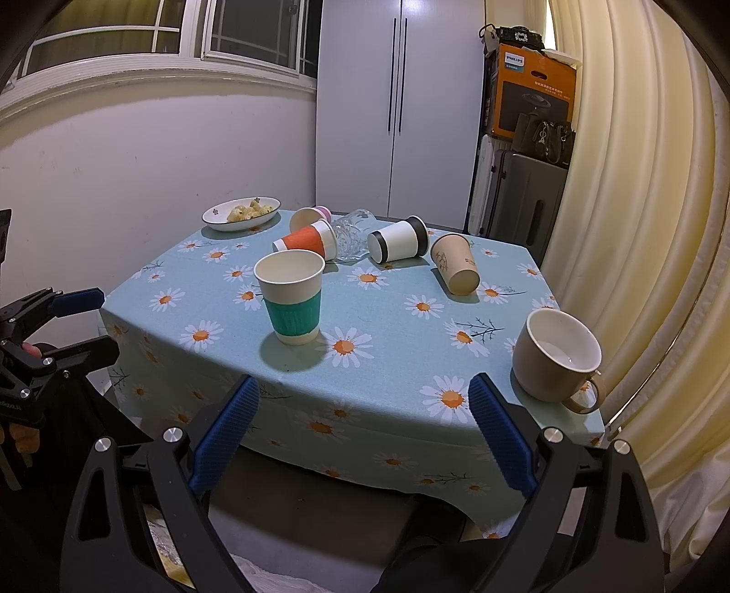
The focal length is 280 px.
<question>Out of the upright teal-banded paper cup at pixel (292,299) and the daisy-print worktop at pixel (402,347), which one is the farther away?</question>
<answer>daisy-print worktop</answer>
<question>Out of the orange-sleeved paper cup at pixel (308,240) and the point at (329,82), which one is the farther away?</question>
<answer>point at (329,82)</answer>
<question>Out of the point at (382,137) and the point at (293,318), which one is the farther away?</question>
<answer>point at (382,137)</answer>
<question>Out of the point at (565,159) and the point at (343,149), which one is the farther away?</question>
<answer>point at (343,149)</answer>
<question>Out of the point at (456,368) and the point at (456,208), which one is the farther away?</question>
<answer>point at (456,208)</answer>
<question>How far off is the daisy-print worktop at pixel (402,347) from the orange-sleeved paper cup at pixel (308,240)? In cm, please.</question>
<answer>22.2</answer>
